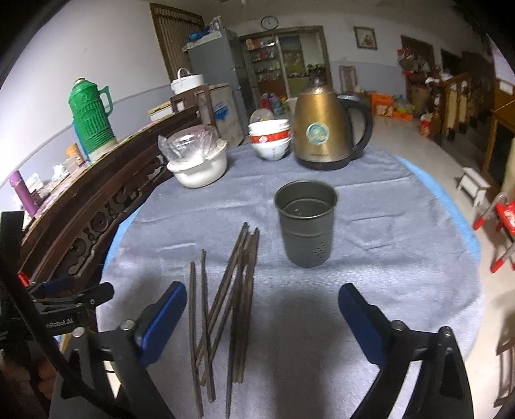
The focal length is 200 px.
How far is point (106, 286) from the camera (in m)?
0.148
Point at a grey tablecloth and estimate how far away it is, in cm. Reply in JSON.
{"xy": [386, 258], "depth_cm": 25.6}
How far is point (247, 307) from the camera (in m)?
0.249
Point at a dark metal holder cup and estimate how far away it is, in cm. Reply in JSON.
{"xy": [306, 222], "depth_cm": 21.9}
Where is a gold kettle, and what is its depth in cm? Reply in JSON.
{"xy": [325, 129], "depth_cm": 40.0}
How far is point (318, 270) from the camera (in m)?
0.272
